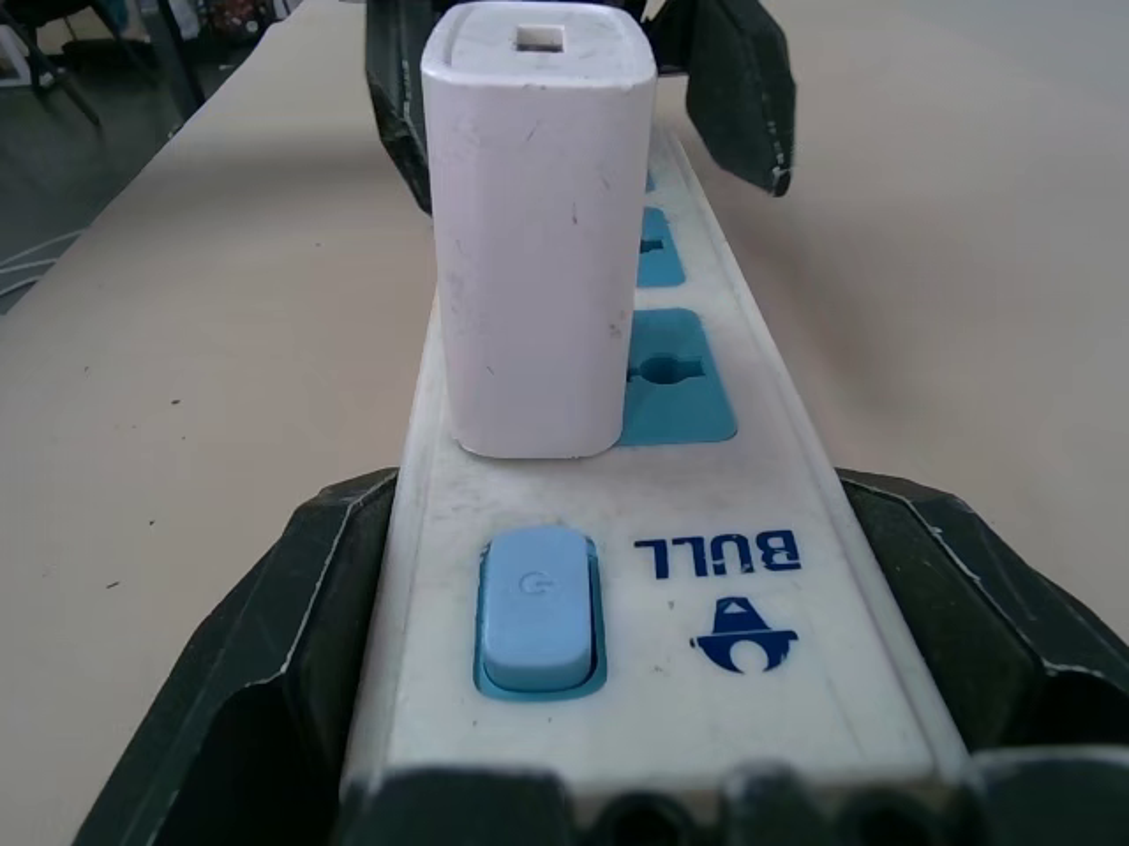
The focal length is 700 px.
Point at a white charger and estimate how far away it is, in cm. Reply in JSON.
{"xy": [538, 89], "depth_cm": 6.6}
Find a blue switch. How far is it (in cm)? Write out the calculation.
Position in the image: (535, 591)
Edge pixels: (536, 527), (536, 691)
Span in the image = 691 - 527 = 164 px
Physical span: about 1.7 cm
Distance from the camera = focal length * physical span / span in the image = 700 * 1.7 / 164 = 7.3 cm
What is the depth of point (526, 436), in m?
0.088
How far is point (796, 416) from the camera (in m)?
0.097
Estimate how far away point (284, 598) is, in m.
0.067
